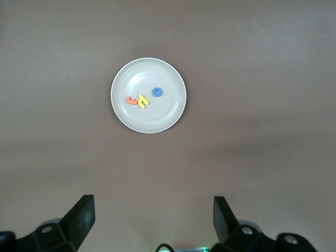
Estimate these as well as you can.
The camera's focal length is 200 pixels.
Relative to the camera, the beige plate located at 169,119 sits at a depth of 0.559 m.
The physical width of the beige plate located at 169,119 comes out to 0.199 m.
